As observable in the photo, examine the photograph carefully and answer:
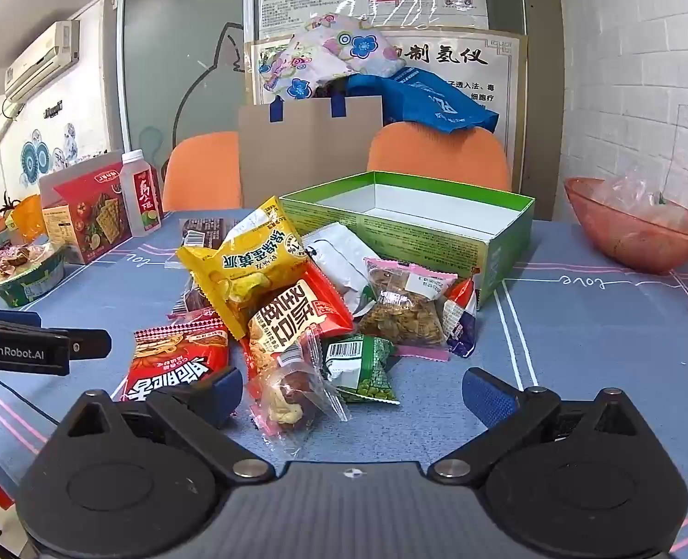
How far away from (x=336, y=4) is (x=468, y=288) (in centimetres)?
108.2

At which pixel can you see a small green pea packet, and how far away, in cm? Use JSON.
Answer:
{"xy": [361, 367], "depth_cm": 20.3}

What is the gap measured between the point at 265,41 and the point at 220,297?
42.27 inches

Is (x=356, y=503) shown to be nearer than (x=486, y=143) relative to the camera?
Yes

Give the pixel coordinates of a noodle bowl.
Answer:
(25, 270)

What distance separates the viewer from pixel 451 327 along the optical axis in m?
0.250

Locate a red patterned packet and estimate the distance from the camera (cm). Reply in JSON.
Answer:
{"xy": [176, 358], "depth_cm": 21.9}

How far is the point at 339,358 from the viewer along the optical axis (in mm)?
214

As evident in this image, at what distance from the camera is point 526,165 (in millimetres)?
976

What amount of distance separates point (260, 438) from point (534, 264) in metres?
0.355

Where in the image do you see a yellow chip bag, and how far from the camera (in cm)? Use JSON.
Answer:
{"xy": [251, 262], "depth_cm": 26.1}

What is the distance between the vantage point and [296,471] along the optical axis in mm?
56

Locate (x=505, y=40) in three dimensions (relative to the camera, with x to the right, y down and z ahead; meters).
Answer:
(0.485, -0.740, 0.783)

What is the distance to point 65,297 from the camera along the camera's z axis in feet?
1.184

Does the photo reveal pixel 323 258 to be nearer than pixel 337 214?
Yes

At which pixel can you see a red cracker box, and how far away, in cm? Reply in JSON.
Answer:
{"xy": [85, 211], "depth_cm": 43.6}

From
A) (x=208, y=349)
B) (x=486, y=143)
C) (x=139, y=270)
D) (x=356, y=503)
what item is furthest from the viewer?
(x=486, y=143)

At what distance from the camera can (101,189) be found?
0.466 metres

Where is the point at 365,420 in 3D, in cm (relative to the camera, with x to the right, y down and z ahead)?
(1.3, 8.7, 20.1)

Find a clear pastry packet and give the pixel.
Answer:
[292,395]

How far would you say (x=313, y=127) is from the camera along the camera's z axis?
0.855 m

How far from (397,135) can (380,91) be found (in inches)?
6.14

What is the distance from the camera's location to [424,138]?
742 mm
